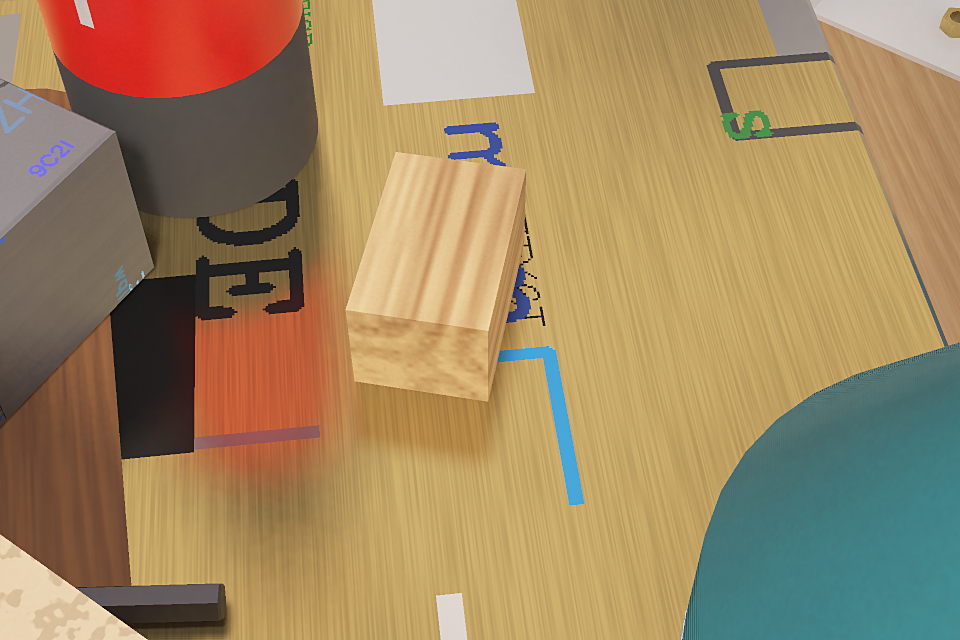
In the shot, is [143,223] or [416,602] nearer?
[416,602]

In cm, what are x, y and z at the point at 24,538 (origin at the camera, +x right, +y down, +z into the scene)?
(-9.5, 4.5, 29.6)

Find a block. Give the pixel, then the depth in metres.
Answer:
[438, 276], 0.306 metres

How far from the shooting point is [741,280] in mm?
338

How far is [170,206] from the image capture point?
1.142 feet

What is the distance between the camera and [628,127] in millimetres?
370

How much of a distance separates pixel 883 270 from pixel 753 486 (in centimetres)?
20.5

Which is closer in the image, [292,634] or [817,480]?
[817,480]

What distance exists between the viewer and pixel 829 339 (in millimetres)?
327

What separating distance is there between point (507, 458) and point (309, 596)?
0.171ft

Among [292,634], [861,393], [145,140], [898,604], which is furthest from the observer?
[145,140]

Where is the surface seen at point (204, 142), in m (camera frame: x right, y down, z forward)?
(-0.064, -0.041, 0.332)

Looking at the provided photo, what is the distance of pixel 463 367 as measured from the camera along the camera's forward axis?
1.012 feet

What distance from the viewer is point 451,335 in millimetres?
300

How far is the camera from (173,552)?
0.294 metres

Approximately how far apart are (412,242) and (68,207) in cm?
7.3

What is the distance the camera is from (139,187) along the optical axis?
1.133ft
